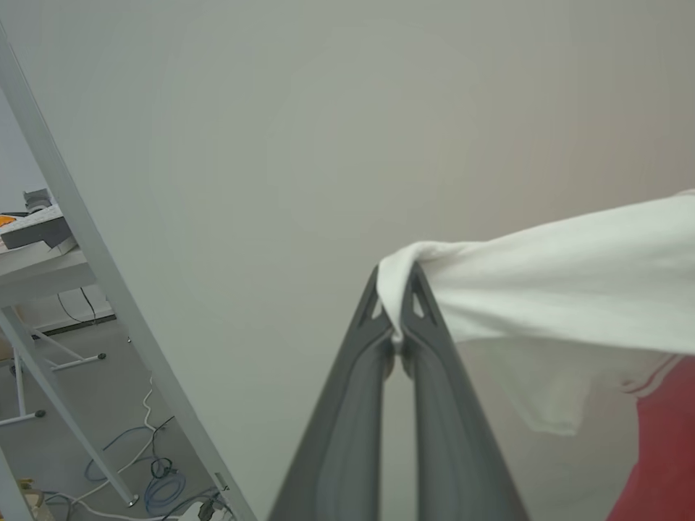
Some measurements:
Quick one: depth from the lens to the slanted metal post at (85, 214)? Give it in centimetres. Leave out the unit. 27.8
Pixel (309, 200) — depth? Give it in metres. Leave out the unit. 0.298
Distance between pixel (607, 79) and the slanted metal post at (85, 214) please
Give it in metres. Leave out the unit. 0.417
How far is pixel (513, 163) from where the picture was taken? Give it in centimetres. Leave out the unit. 28.4
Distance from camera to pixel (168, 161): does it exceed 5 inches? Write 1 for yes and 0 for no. 1
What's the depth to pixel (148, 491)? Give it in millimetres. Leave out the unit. 1001
